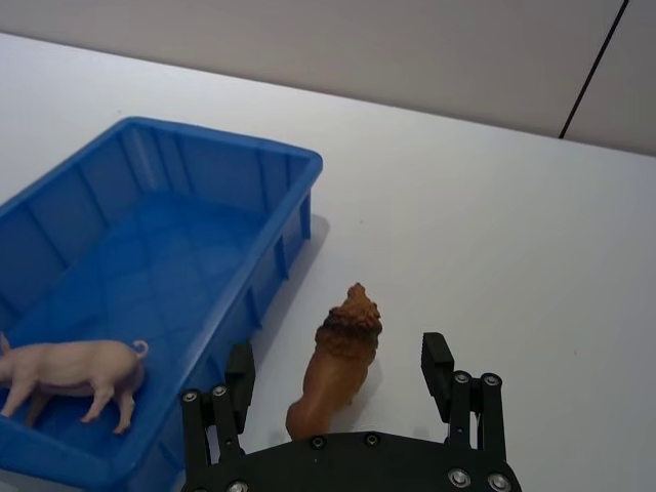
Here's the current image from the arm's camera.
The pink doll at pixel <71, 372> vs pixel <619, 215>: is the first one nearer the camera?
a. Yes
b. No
a
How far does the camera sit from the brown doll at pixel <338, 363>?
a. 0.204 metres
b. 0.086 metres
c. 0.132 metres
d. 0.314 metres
a
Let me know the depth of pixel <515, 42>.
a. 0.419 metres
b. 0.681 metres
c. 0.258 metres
a
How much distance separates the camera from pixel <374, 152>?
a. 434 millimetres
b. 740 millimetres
a
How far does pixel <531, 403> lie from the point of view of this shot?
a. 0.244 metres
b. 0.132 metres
a
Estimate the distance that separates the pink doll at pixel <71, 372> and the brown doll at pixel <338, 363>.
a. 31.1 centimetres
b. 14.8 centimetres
b
